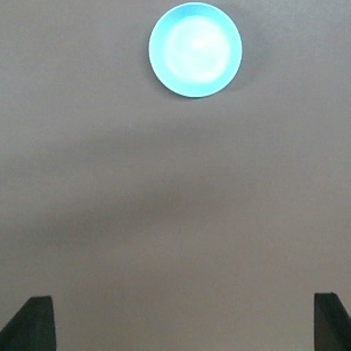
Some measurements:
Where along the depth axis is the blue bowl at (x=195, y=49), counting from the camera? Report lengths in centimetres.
60 centimetres
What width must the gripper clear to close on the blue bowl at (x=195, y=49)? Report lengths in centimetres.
12 centimetres
